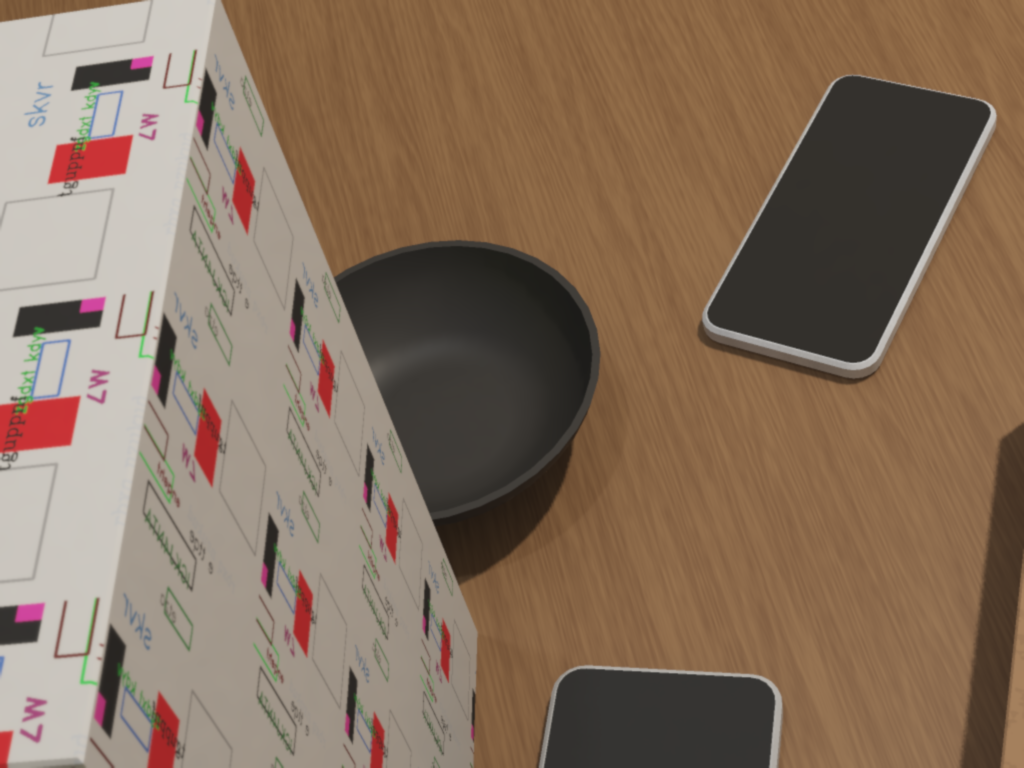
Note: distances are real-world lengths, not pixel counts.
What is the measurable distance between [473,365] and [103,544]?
0.395 meters

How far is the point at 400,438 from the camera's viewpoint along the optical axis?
0.705m

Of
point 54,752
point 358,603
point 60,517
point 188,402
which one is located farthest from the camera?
point 358,603

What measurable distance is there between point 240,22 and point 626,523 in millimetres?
356

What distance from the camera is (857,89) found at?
2.515ft

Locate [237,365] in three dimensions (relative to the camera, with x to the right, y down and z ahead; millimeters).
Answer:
(-61, -4, 411)

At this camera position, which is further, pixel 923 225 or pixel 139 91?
pixel 923 225

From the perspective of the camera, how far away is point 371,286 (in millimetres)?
725

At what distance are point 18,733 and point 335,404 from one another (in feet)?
0.628

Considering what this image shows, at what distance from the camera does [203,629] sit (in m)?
0.370

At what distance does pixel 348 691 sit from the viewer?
473 mm

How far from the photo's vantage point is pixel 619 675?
0.619 meters

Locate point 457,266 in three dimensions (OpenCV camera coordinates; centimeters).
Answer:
(-2.1, -4.6, 72.3)

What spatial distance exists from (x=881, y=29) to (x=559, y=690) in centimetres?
34.2

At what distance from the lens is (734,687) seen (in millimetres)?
609

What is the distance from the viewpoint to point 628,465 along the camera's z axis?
2.237 ft

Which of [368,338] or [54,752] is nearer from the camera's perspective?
[54,752]
